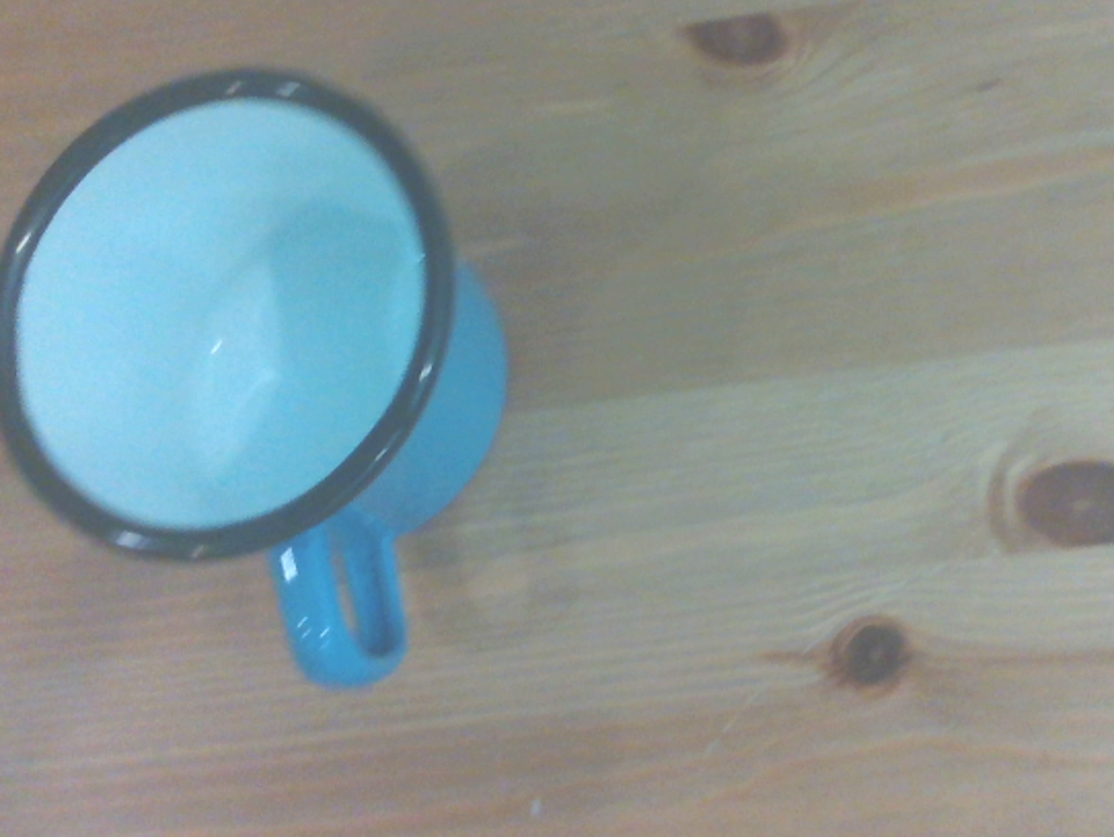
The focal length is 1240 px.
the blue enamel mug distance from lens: 286 mm
